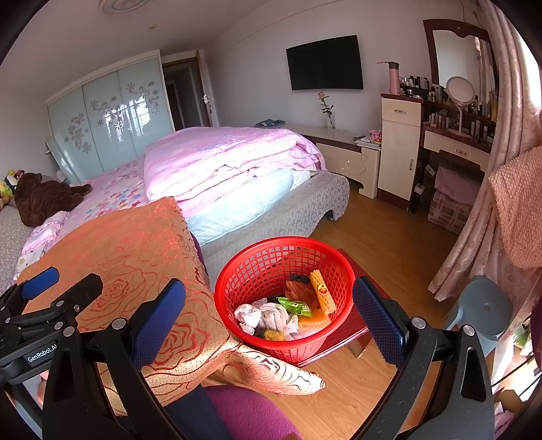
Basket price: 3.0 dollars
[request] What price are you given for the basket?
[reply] The basket's price is 3.0 dollars.
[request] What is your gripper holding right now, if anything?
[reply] The gripper isn't holding anything; its jaws are open.
[request] how far is it pixel (261, 73) to the green wrapper at (294, 305)
Report lengths in inches. A rough figure will do.
[reply] Estimated: 116 inches.
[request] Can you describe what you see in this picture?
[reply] A bedroom with a bed under pink bedding, a red basket of mixed items near the open gripper, a wall-mounted TV, and a dressing table with a mirror by pink curtains.
[request] Which object has the greater depth, pixel (219, 298) or pixel (160, 80)?
[reply] Pixel (160, 80) is farther.
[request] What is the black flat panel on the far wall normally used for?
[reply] Watching shows and videos
[request] Based on this photo, what's the distance between pixel (174, 382) and the folded pink quilt at (224, 159) in inches? A rough figure will do.
[reply] They're about 32 inches apart.
